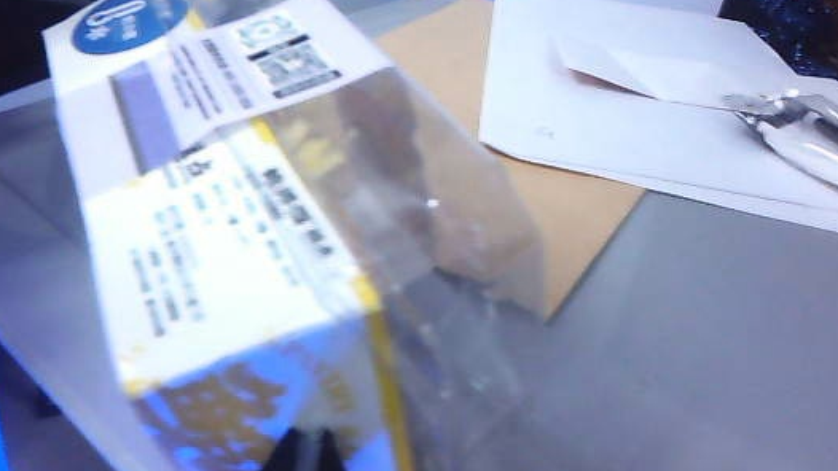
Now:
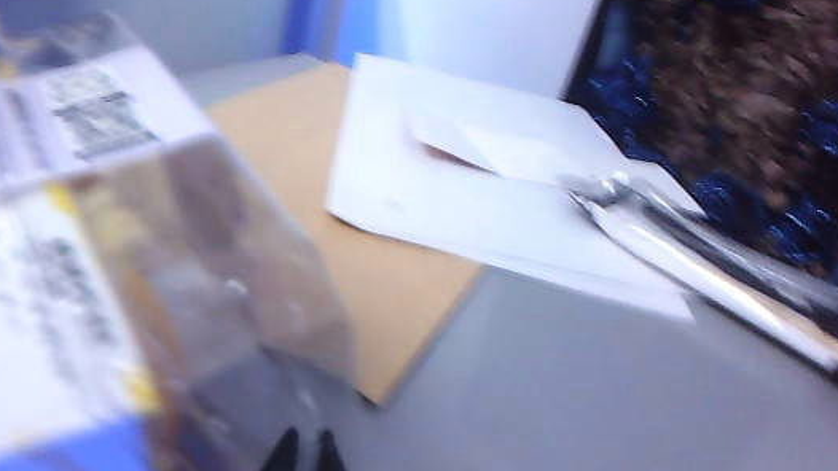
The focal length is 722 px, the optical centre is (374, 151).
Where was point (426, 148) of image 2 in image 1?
[577, 75]
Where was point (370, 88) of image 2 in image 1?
[514, 17]
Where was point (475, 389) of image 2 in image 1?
[641, 308]
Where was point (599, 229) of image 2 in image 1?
[770, 150]
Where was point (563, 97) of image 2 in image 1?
[722, 14]
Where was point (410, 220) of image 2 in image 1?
[563, 147]
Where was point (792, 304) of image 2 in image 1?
out of view
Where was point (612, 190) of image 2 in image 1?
[784, 108]
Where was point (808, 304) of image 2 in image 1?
out of view
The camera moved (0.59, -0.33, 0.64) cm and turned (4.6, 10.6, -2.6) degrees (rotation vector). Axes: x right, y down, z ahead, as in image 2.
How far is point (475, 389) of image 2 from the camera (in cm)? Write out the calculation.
Match in image 1: (641, 308)
Lens distortion: small
With the camera's turn undone = (641, 308) rotated by (-4.6, -10.6, 2.6) degrees = (493, 370)
Parallax in y = 370 - 389 = -19 px
Pixels from centre = 370 - 151 = 219 px
Depth = (focal length * move down - pixels from centre * move ahead) / parallax = (722 * (-0.33) - 219 * 0.64) / (-19) = (-238.26 - 140.16) / (-19) = -378.42 / (-19) = 19.9 cm
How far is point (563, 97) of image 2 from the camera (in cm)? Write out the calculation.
Match in image 1: (722, 14)
Lens distortion: small
With the camera's turn undone = (722, 14) rotated by (-4.6, -10.6, 2.6) degrees = (571, 92)
Parallax in x = 571 - 563 = 8 px, too small to triangulate
Depth by eye: about 48.7 cm
